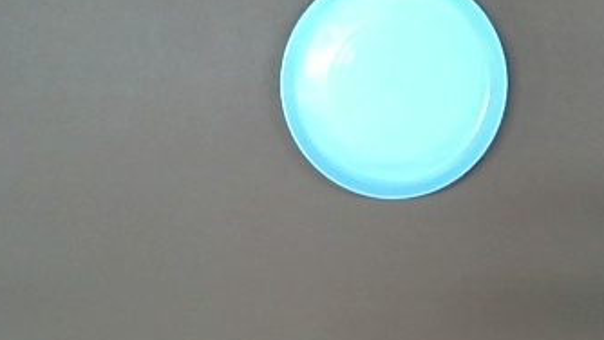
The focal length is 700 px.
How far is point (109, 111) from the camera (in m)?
0.606
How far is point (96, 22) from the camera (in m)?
0.592
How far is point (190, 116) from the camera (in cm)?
60.3
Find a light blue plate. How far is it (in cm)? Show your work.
Location: (395, 82)
Endpoints: (281, 83), (507, 83)
Size in the image = 507 - 281 = 226 px
Physical size ≈ 18.5 cm
Depth = focal length * physical size / size in the image = 700 * 18.5 / 226 = 57.3 cm
